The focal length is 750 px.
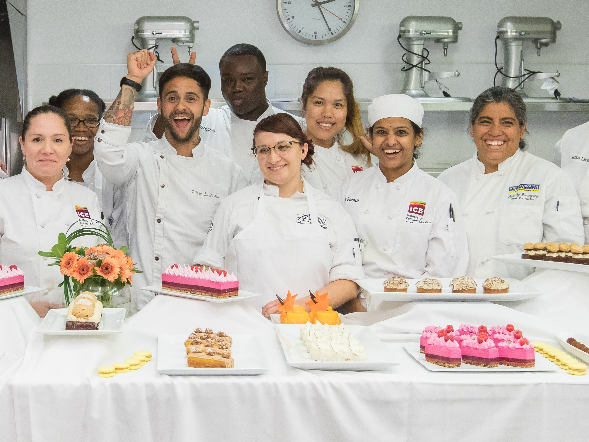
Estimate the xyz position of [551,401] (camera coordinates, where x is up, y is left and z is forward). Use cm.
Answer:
(-44, -62, 198)

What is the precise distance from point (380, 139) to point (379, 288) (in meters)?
0.82

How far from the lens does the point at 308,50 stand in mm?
5058

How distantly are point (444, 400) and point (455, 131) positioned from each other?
11.9 feet

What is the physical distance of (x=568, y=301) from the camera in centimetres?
256

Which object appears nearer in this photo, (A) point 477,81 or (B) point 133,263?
(B) point 133,263

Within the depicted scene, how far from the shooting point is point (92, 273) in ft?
7.37

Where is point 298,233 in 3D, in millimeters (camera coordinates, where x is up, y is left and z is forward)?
(-45, -7, 2793)

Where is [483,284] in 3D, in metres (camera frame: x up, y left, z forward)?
(-0.20, -0.61, 2.59)

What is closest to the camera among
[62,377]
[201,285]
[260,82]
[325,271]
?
[62,377]

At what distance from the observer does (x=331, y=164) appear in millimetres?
3398

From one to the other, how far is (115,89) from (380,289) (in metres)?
3.06

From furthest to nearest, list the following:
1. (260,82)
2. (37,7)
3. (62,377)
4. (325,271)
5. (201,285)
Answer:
(37,7), (260,82), (325,271), (201,285), (62,377)

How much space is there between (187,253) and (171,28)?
195 cm

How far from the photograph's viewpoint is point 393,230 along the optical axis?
302cm

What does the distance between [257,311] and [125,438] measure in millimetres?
756

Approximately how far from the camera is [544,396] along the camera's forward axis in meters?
1.98

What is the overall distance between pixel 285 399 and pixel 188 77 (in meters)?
1.62

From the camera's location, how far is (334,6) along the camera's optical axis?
5050 mm

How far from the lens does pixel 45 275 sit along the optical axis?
2604 mm

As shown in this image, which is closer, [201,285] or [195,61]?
[201,285]

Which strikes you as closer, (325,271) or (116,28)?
(325,271)

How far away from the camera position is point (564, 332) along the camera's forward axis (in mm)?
2359
